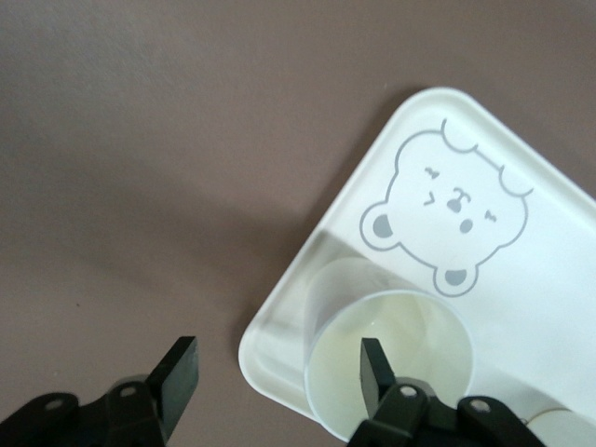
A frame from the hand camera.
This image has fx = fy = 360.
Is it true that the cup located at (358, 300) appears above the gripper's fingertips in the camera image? yes
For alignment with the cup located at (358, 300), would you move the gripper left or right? right
